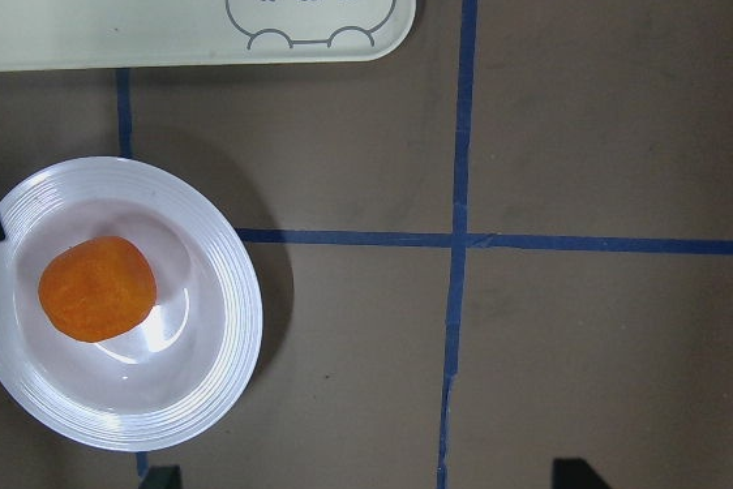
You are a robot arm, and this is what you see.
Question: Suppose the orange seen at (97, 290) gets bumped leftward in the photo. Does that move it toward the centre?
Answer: No.

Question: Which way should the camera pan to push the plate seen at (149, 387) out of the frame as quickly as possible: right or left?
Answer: Right.

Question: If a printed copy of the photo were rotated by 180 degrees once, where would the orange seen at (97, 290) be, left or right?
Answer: Right.

